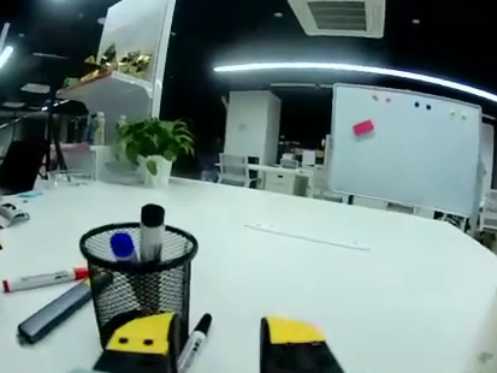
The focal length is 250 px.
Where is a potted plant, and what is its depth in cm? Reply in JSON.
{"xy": [153, 141], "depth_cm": 97.7}
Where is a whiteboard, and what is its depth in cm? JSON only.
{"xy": [403, 153], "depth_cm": 102.8}
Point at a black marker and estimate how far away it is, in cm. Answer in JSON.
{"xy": [193, 342], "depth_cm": 17.9}
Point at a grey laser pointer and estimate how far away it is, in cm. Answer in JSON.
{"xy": [60, 312], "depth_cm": 18.6}
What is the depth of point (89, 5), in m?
2.125
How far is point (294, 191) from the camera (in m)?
3.220
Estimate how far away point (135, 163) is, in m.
1.060
